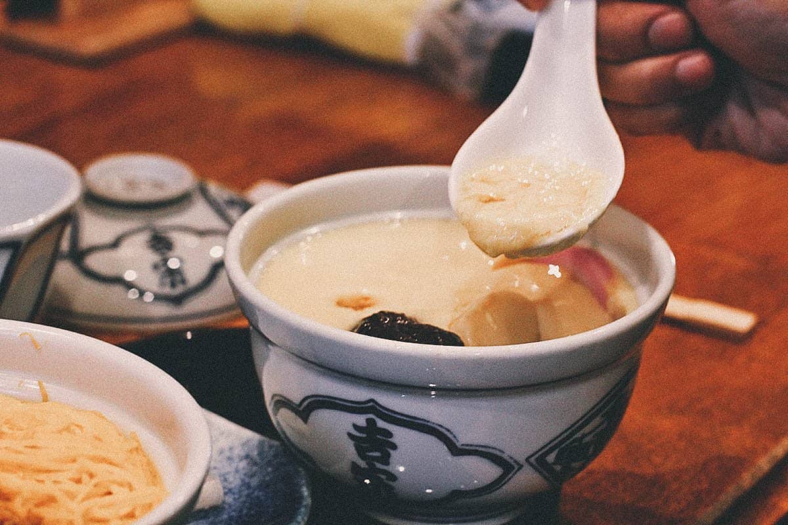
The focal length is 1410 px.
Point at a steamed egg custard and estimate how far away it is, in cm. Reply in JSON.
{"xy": [438, 280], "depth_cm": 41.7}
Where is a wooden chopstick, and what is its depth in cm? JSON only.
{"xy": [710, 315], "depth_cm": 49.7}
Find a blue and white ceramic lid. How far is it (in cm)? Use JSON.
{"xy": [144, 249], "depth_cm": 51.3}
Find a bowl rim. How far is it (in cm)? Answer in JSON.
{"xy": [426, 350], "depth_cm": 35.1}
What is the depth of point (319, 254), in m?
0.431
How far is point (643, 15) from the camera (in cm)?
50.5
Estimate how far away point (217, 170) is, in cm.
63.2
